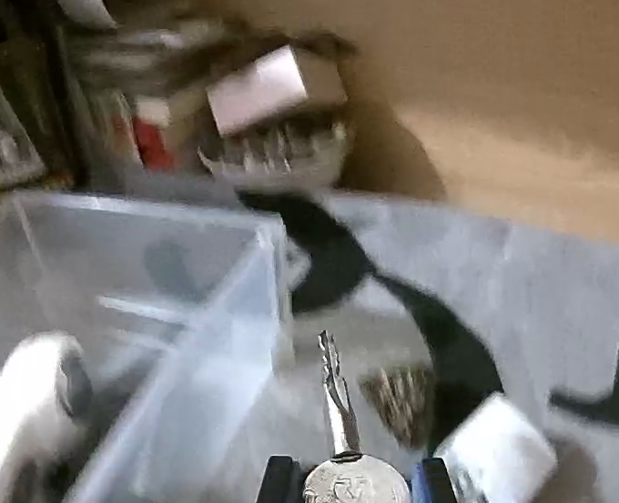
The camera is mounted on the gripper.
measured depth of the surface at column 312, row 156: 37 cm
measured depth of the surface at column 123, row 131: 39 cm
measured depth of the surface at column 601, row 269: 31 cm
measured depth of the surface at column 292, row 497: 10 cm
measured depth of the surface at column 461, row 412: 24 cm
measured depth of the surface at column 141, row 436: 16 cm
